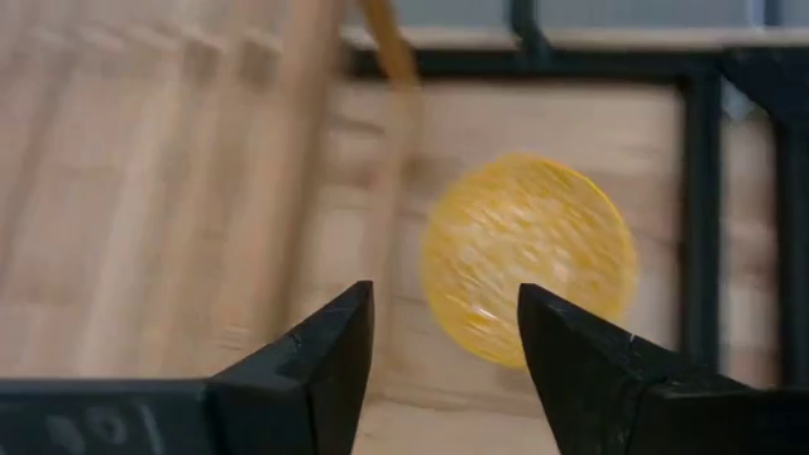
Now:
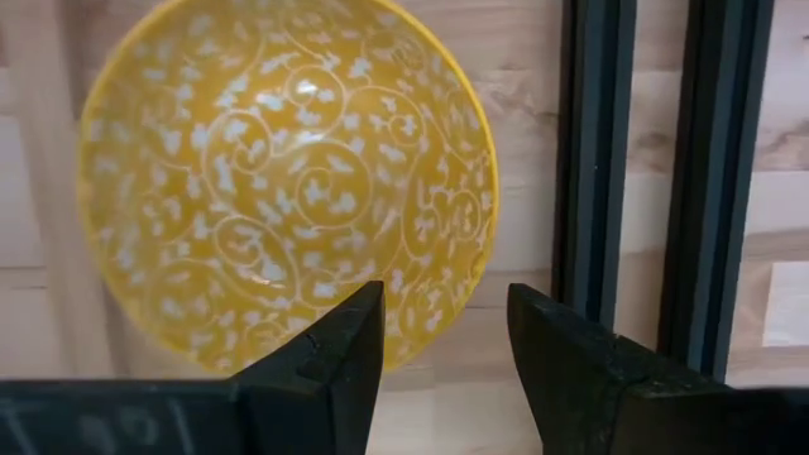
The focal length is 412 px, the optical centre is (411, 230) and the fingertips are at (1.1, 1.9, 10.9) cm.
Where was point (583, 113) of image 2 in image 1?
[692, 244]
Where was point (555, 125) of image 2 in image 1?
[673, 250]
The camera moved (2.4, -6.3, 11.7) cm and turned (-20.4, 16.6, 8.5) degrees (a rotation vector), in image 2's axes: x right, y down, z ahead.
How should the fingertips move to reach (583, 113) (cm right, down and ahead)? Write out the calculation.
Match in image 1: (692, 244)
Lens distortion: small
Without the rotation = (692, 244) rotated by (20.4, -16.6, -8.5) degrees = (543, 69)
Disparity in y = 69 - 113 = -44 px
Pixels from centre = 69 - 230 = -161 px
Depth = (focal length * move down - pixels from centre * move ahead) / disparity = (412 * (-6.3) - (-161) * 11.7) / (-44) = (-2595.6 - (-1883.7)) / (-44) = -711.9 / (-44) = 16.2 cm
Right of the camera = (x - centre x) * depth / focal length = (583 - 411) * 16.2 / 412 = 6.8 cm
Down from the camera = (y - centre y) * depth / focal length = (113 - 230) * 16.2 / 412 = -4.6 cm
Offset = (right, down, depth) - fingertips = (6.8, -4.6, 16.2) - (1.1, 1.9, 10.9) = (5.7, -6.5, 5.3) cm
Between the fingers? no
